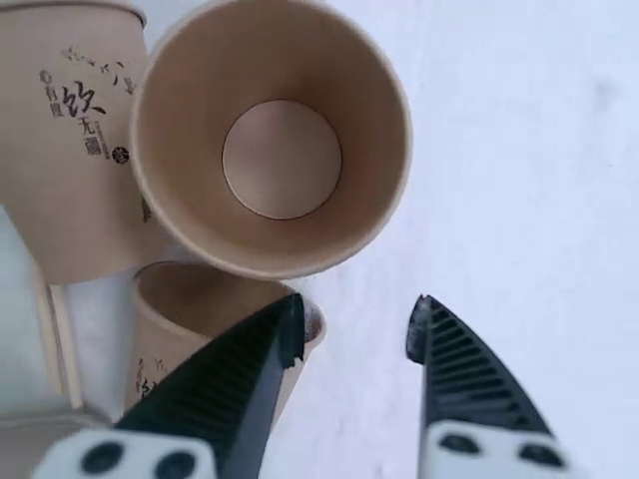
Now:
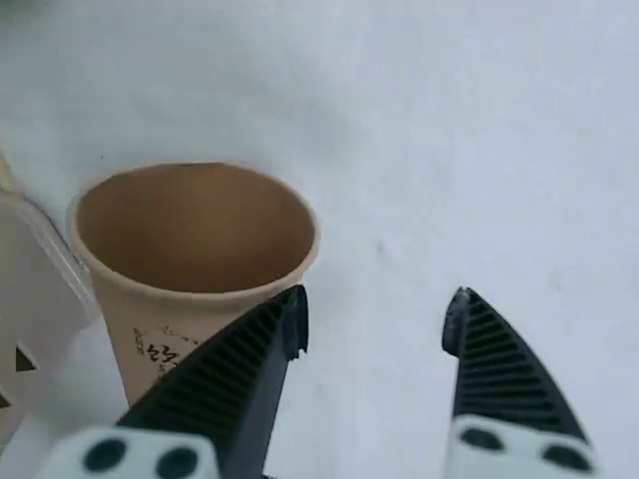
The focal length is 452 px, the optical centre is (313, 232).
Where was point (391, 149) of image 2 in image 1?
[388, 368]
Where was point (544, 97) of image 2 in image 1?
[493, 338]
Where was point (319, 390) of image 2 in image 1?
out of view
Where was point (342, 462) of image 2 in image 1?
out of view
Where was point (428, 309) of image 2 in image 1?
out of view
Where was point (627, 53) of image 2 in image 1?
[544, 312]
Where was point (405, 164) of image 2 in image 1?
[398, 380]
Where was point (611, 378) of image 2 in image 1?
out of view
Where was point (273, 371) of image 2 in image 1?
on the gripper
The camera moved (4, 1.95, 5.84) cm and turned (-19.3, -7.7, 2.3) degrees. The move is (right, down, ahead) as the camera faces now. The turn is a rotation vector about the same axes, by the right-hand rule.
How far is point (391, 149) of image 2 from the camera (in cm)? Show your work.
Same point in image 1: (388, 368)
Lens distortion: small
With the camera's turn undone = (388, 368) rotated by (19.3, 7.7, -2.3) degrees = (451, 209)
Shift in x = 451 - 391 = 60 px
Pixels from centre = 451 - 313 = 138 px
Depth = (focal length · move right - pixels from centre · move ahead) / shift = (452 · 4 - 138 · 5.84) / 60 = (1808 - 805.92) / 60 = 1002.08 / 60 = 16.7 cm
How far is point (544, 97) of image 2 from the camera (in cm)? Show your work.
Same point in image 1: (493, 338)
Lens distortion: small
With the camera's turn undone = (493, 338) rotated by (19.3, 7.7, -2.3) degrees = (565, 176)
Shift in y = 176 - 97 = 79 px
Pixels from centre = 176 - 232 = -56 px
Depth = (focal length · move down - pixels from centre · move ahead) / shift = (452 · 1.95 - (-56) · 5.84) / 79 = (881.4 - (-327.04)) / 79 = 1208.44 / 79 = 15.3 cm
